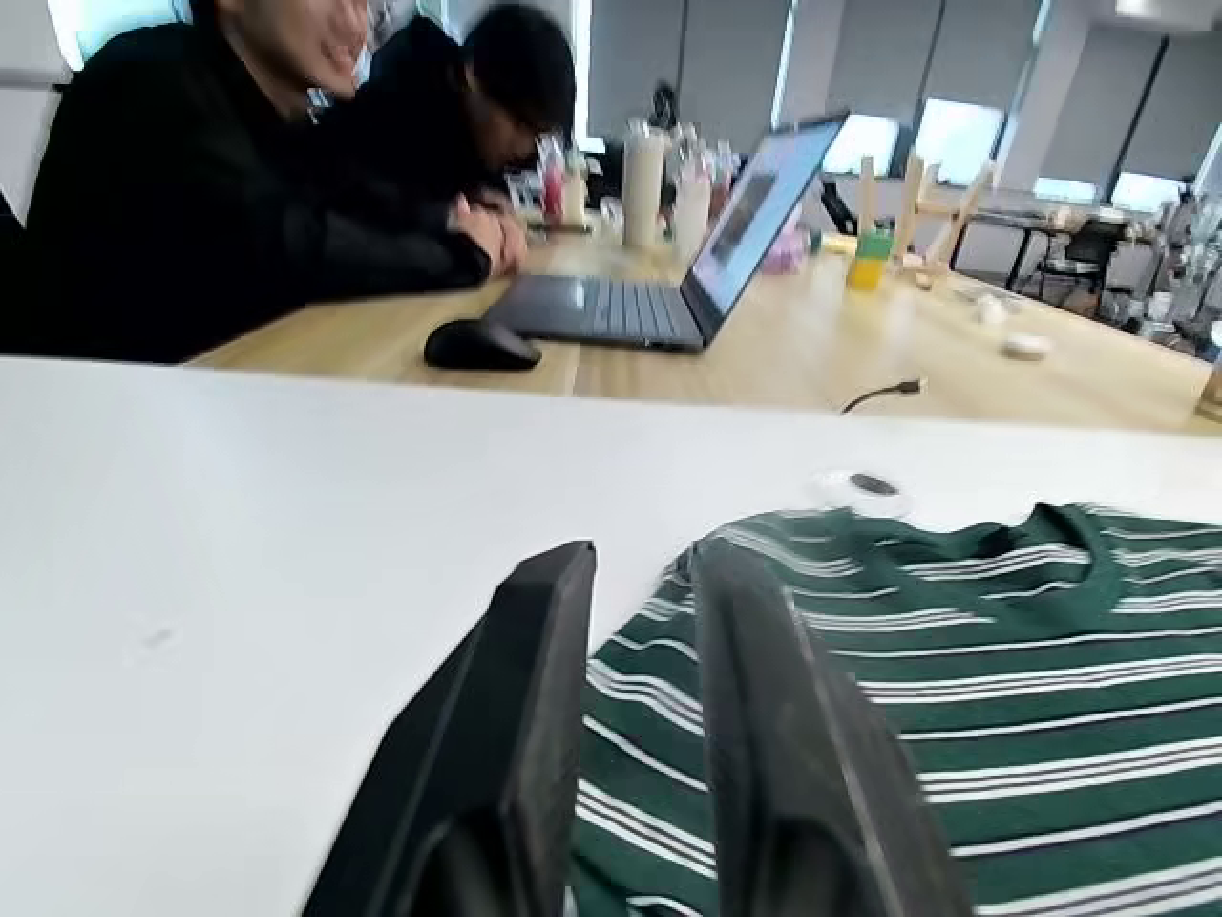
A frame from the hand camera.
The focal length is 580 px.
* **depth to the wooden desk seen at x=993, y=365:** 600 millimeters
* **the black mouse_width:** 38 millimeters
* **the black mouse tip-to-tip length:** 85 millimeters
